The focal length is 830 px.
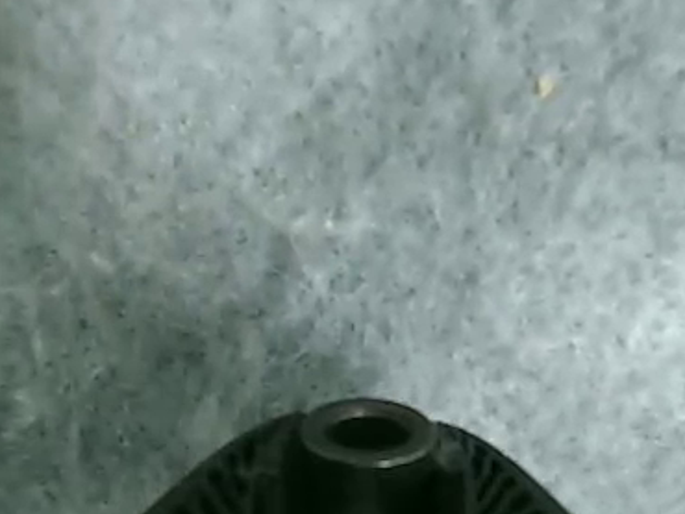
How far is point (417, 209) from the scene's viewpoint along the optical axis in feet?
0.479

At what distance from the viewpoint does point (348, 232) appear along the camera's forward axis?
0.150m

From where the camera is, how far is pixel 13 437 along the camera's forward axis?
0.174 meters

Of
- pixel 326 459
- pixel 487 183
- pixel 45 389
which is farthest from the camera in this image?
pixel 45 389

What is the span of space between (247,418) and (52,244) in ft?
0.163

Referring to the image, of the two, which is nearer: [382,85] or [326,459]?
[326,459]

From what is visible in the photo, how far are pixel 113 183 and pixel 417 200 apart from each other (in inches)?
2.24

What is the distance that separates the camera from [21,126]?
0.162 m

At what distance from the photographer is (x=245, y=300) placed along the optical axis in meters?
0.157

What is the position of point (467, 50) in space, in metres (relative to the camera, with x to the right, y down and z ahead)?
(0.021, -0.034, 0.139)

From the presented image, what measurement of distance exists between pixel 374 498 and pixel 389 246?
0.052 m

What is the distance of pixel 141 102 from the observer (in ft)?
0.509

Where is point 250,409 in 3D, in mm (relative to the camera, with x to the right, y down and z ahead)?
(-17, 29, 160)

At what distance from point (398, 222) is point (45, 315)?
0.238ft

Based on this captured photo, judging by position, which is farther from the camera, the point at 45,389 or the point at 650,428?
the point at 45,389

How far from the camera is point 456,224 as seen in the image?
0.145 meters

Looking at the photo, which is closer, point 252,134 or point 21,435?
point 252,134

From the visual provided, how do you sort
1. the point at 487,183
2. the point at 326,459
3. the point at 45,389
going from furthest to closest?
the point at 45,389, the point at 487,183, the point at 326,459

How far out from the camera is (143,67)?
154mm

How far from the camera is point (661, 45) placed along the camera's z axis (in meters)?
0.132

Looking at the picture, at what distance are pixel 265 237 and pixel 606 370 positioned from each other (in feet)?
0.215

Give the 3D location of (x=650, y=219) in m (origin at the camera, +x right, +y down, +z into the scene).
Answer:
(0.052, -0.006, 0.137)
